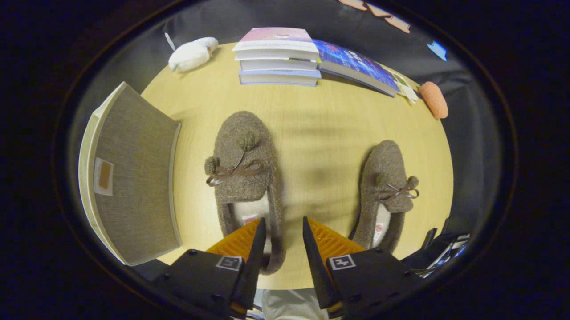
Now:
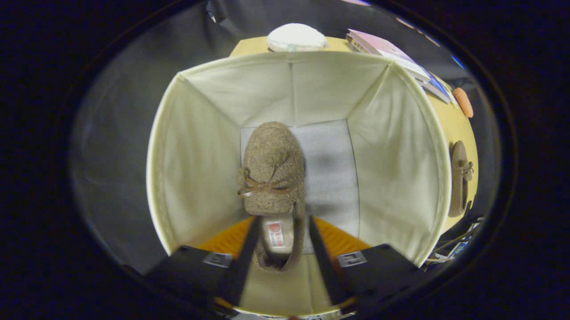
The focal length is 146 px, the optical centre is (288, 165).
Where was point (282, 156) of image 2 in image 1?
moved
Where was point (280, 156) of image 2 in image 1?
moved
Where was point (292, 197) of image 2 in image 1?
moved
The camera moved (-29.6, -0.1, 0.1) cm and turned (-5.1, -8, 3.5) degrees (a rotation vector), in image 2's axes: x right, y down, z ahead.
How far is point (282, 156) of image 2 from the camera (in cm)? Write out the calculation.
In image 1: it moved, so can't triangulate
Estimated depth ≈ 16.7 cm
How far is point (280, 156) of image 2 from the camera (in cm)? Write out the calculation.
In image 1: it moved, so can't triangulate
Estimated depth ≈ 16.7 cm
